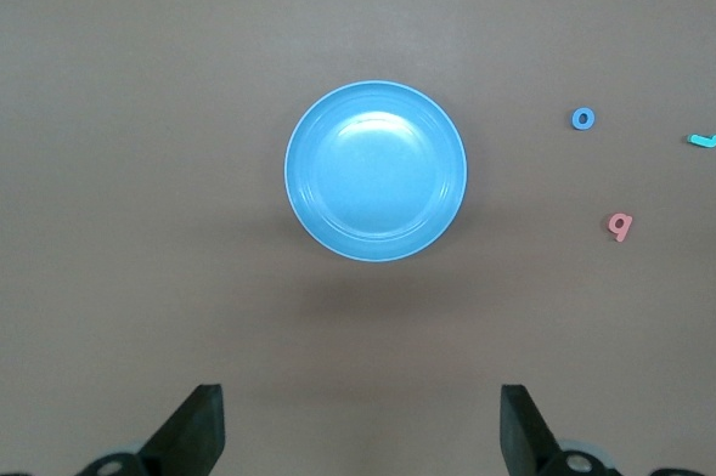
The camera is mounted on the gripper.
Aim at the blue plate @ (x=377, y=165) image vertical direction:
up
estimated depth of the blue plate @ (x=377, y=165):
527 mm
